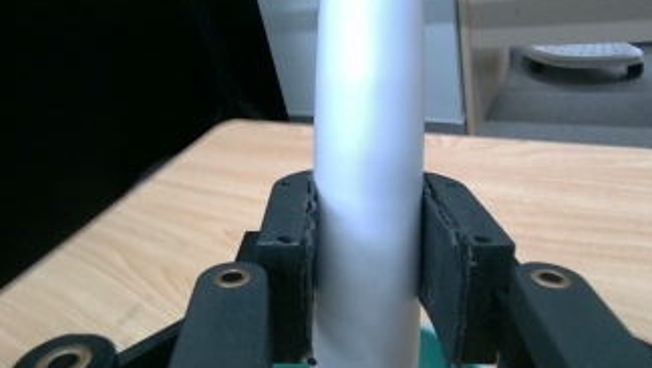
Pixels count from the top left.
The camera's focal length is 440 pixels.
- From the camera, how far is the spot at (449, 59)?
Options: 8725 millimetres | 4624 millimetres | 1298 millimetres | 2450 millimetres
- 1298 millimetres
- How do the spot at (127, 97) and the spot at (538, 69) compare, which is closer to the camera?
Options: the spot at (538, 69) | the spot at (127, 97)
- the spot at (127, 97)
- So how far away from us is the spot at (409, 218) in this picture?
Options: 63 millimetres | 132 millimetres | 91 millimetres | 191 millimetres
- 91 millimetres
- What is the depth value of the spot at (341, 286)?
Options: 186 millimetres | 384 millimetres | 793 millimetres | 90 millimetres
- 90 millimetres
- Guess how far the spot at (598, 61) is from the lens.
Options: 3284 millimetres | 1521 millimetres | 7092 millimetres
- 1521 millimetres
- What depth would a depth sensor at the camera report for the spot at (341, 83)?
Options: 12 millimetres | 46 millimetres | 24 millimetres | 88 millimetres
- 88 millimetres
